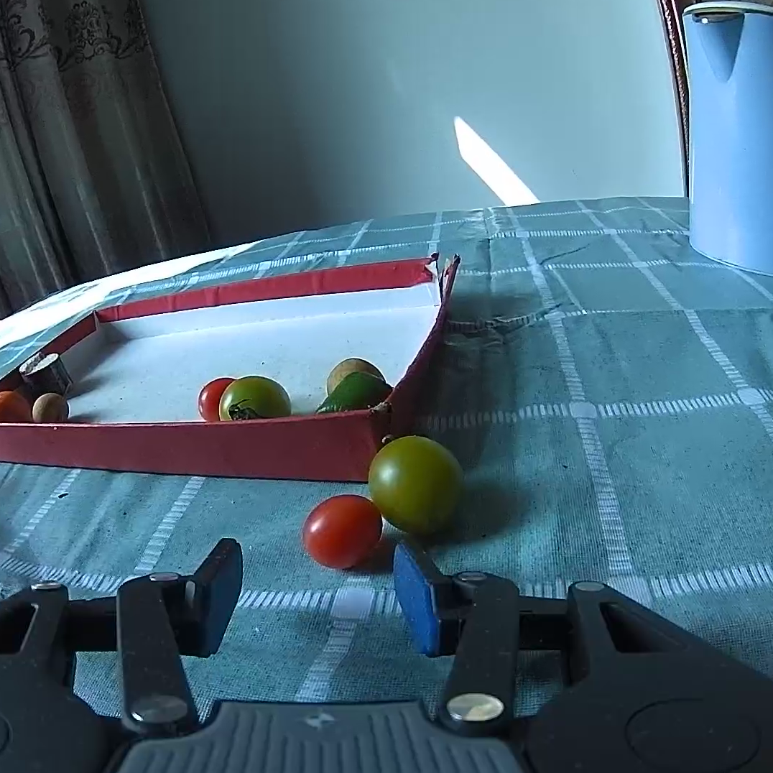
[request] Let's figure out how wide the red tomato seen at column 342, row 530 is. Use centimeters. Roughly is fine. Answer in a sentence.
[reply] The width of the red tomato seen at column 342, row 530 is 3 cm.
